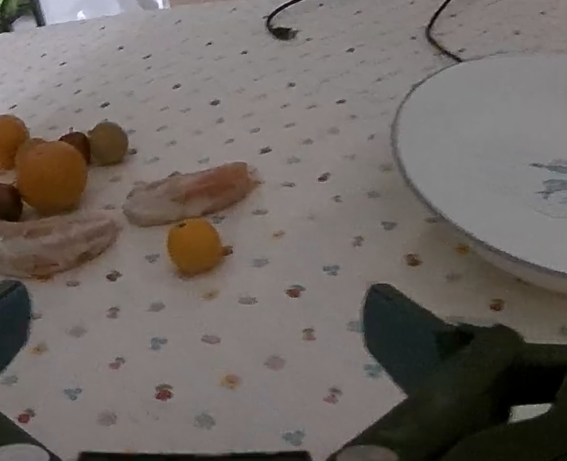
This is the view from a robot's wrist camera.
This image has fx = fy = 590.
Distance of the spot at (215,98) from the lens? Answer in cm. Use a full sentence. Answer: The camera is separated from the spot at (215,98) by 41 centimetres.
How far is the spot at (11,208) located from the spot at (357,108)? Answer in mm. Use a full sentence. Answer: The direct distance between the spot at (11,208) and the spot at (357,108) works out to 224 millimetres.
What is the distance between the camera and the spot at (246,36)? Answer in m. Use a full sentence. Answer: The distance between the lens and the spot at (246,36) is 0.50 metres.
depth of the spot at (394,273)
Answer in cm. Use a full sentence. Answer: Along the camera's viewing axis, the spot at (394,273) is 26 centimetres out.
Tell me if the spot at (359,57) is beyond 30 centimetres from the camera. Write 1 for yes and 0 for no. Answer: 1
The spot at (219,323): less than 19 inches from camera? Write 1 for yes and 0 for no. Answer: 1
